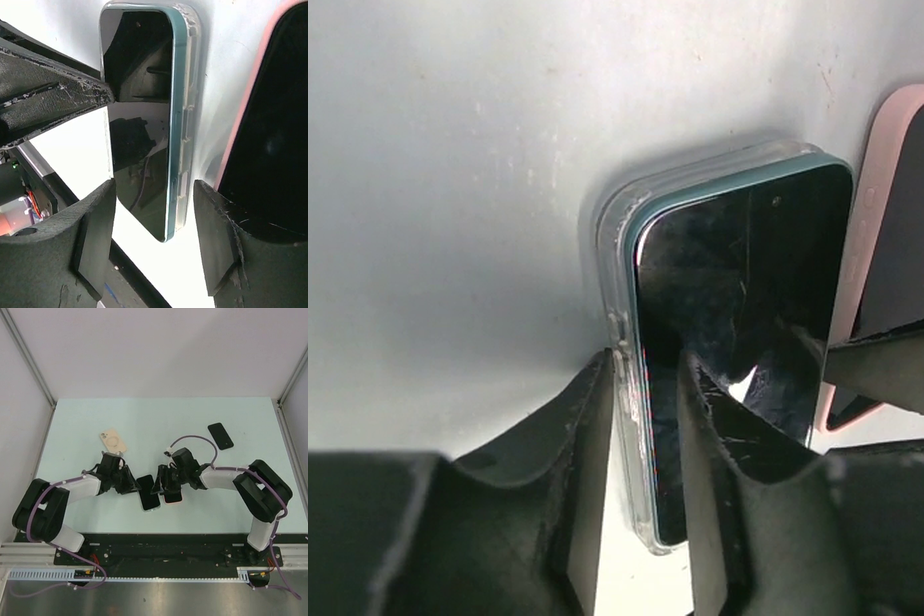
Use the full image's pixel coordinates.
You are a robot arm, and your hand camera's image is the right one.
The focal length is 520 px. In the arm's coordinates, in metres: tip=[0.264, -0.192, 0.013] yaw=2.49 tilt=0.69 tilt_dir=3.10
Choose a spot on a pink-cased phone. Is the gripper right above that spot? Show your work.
Pink-cased phone: at (917, 202)
Going straight down, the gripper lands at: (641, 361)
Gap right in the image ≈ 0.120 m
Gap up in the image ≈ 0.026 m
Image right, in the arm's axes = (cos(yaw), sin(yaw)) = (cos(2.49), sin(2.49)) = (-0.795, 0.606)
Image up, in the arm's axes = (-sin(yaw), cos(yaw)) = (-0.606, -0.795)
Move = gap right × image right + gap up × image up = 0.120 × (-0.795, 0.606) + 0.026 × (-0.606, -0.795) = (-0.111, 0.052) m
Goal = tip + move = (0.264, -0.192) + (-0.111, 0.052) = (0.153, -0.140) m
Distance to move = √((-0.111)² + 0.052²) = 0.123 m
Lined up (within 0.02 m)? 0.123 ≥ 0.02, so no
